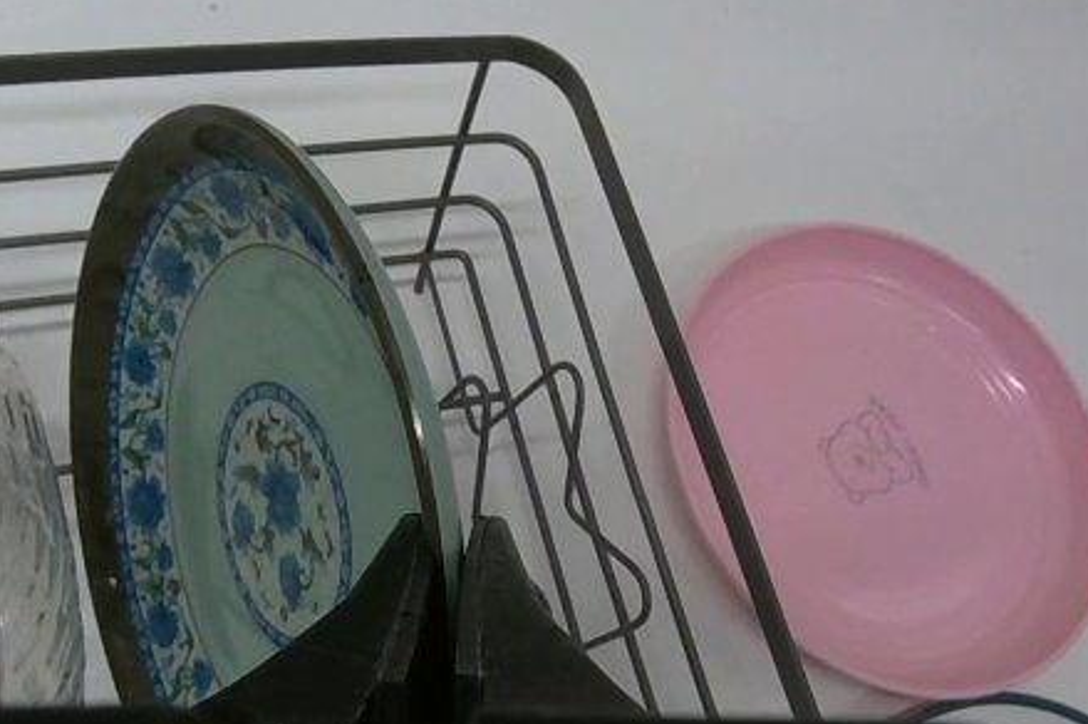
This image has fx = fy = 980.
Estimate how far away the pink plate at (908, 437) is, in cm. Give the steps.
True size ≈ 20.0 cm
Edge pixels: (831, 226), (1002, 686)
Size in pixels = sqrt((1002 - 831)^2 + (686 - 226)^2) = 491 px
Distance = focal length * true size / size in pixels = 980 * 20.0 / 491 = 39.9 cm
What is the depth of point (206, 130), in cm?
17.4
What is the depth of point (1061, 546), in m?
0.401
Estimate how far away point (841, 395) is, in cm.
41.4
